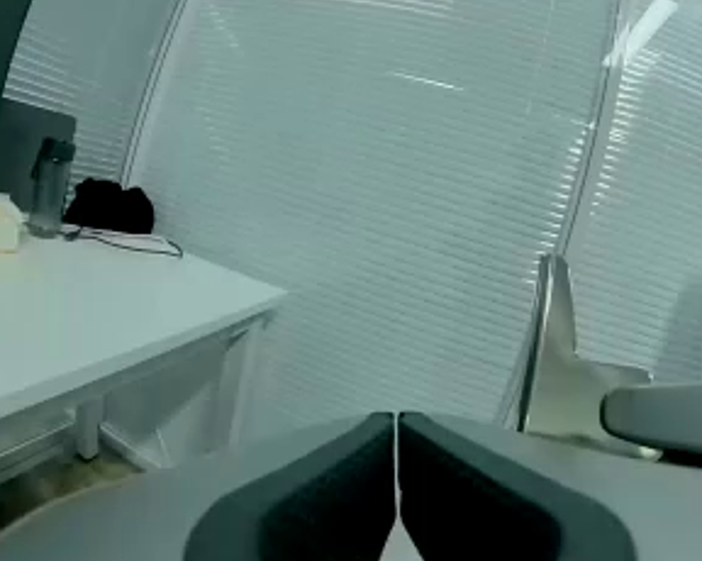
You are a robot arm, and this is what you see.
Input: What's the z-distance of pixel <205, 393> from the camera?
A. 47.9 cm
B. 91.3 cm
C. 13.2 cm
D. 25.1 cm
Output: B
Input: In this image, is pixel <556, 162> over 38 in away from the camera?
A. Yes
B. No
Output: B
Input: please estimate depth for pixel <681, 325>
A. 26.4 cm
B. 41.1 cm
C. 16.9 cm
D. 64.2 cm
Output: D
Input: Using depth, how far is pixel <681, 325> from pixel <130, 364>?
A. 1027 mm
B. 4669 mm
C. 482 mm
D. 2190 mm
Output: A
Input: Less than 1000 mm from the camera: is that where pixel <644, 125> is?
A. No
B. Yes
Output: B
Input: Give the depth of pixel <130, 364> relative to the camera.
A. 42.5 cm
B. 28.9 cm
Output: A
